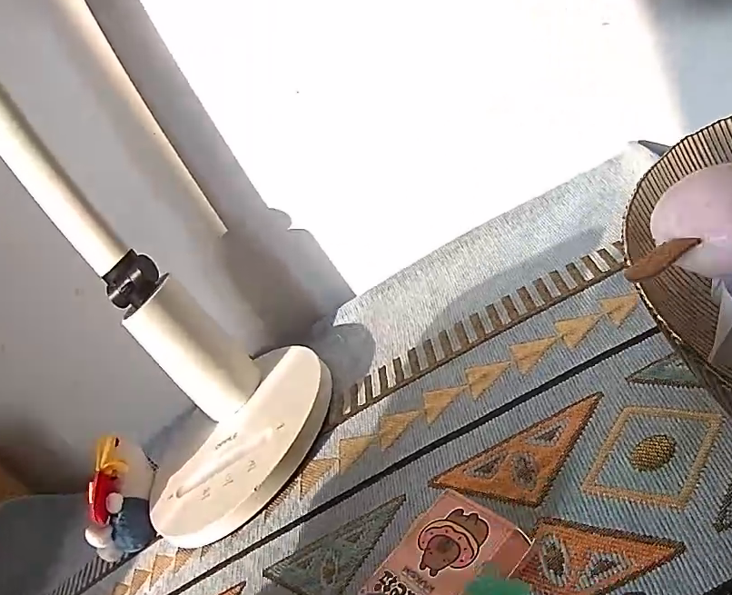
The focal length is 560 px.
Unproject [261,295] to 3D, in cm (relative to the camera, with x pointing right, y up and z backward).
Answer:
(-8.1, 0.4, -43.4)

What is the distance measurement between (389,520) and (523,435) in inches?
2.83

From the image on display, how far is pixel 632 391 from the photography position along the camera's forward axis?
21.6 centimetres

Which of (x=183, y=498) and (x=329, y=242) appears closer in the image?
(x=183, y=498)

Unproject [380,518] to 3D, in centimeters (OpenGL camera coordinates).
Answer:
(0.5, -10.0, -24.2)

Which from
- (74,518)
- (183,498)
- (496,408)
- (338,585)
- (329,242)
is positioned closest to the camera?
(338,585)

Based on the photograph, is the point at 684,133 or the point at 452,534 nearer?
the point at 452,534

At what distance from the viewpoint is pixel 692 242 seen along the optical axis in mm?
117

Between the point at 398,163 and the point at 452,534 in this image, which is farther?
the point at 398,163

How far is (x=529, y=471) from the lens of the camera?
0.21m

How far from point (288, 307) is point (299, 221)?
0.231ft

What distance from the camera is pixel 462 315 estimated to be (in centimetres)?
34.0

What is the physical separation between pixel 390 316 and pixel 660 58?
0.28 meters

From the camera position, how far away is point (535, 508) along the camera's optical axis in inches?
7.75

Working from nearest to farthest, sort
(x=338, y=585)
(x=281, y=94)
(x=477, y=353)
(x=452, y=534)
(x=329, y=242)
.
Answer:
(x=452, y=534) → (x=338, y=585) → (x=477, y=353) → (x=281, y=94) → (x=329, y=242)

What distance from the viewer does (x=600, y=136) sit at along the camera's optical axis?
0.38 m

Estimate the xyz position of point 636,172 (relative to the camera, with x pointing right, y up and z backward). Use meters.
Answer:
(0.181, 0.099, -0.359)

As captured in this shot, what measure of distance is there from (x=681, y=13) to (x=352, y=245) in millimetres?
305

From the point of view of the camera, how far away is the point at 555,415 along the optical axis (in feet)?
0.76

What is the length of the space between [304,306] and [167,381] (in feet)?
0.45

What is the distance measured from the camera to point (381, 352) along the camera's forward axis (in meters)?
0.36

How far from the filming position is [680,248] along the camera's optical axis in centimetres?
11.9

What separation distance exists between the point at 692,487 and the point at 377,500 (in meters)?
0.14
